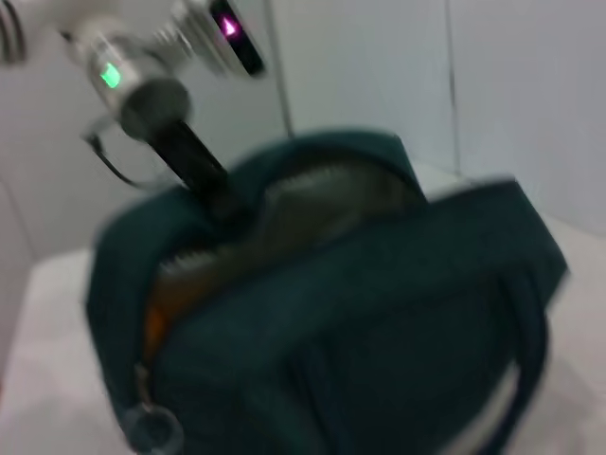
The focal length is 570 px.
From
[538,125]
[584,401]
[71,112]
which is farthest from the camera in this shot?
[71,112]

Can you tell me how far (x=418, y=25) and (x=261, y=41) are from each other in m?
0.73

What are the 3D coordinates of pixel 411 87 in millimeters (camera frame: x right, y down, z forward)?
(141, -196, 796)

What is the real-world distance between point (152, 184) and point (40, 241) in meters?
0.34

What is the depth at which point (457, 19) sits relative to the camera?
64.4 cm

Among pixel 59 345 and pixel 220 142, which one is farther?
pixel 220 142

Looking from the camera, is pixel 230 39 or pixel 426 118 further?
pixel 426 118

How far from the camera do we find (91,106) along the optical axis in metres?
1.39

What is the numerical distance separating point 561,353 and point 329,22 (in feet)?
2.44

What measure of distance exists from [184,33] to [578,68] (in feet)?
1.11

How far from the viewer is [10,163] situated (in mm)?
1420

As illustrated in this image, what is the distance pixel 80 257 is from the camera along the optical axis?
2.622 ft

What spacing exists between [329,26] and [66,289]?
61.7 cm

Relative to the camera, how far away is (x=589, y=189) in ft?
1.81

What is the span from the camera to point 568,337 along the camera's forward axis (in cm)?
44.1

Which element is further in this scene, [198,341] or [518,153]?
[518,153]

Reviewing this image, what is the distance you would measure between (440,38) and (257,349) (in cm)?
53.5

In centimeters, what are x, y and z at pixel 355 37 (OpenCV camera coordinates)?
(7.4, -30.5, 91.5)

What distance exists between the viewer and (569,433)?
0.36 metres

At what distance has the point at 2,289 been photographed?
5.207ft

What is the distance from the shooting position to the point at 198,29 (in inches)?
16.87

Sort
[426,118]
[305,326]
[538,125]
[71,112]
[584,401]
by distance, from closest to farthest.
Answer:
[305,326] < [584,401] < [538,125] < [426,118] < [71,112]

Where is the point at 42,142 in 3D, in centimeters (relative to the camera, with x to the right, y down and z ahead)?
(-65.1, -21.2, 141.0)
